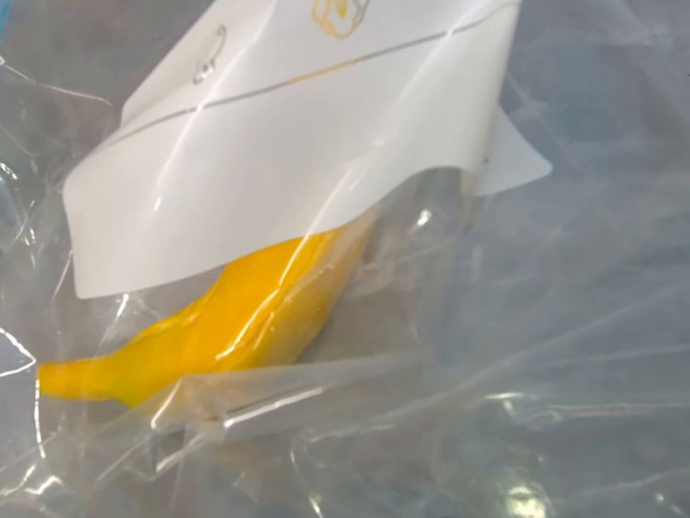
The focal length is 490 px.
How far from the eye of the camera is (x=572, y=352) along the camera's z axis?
13.0 centimetres

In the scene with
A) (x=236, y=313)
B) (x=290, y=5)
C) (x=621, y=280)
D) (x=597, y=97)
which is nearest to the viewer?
(x=290, y=5)

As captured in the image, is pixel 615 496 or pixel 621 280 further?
pixel 621 280

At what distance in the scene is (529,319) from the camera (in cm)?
13.5

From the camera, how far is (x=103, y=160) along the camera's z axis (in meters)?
0.105

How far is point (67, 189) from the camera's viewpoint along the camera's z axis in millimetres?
109

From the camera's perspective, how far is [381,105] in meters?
0.100

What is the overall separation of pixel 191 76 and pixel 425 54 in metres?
0.047

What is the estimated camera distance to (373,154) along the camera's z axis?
10.3 cm

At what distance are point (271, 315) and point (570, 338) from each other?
74 mm

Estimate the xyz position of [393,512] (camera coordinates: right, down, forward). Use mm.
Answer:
(11, 56, 119)

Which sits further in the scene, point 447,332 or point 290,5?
point 447,332

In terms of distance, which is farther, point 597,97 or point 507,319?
point 597,97

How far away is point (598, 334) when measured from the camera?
13.1cm

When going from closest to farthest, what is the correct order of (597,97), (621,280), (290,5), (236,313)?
(290,5), (236,313), (621,280), (597,97)

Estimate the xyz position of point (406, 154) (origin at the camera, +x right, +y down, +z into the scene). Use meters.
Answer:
(0.012, -0.020, 0.104)

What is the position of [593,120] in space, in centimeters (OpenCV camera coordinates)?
(7.1, -3.8, 15.9)

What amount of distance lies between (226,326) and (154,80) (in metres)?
0.055

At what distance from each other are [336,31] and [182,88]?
0.033 m

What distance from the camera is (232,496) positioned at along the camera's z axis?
126mm

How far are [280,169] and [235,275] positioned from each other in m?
0.026

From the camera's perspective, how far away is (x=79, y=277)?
0.110 metres
